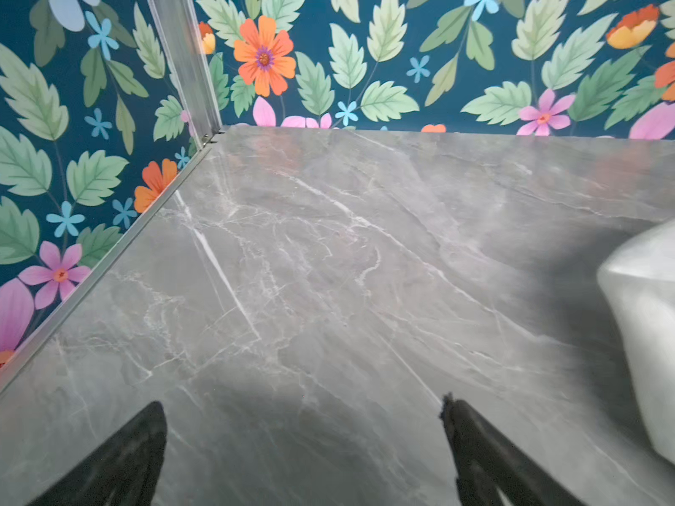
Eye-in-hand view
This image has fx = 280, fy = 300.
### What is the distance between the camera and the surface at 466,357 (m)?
Around 0.179 m

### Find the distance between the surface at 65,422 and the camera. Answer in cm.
Around 14.4 cm

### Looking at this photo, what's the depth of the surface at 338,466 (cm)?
Around 13.9 cm

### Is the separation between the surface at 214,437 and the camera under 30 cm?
Yes

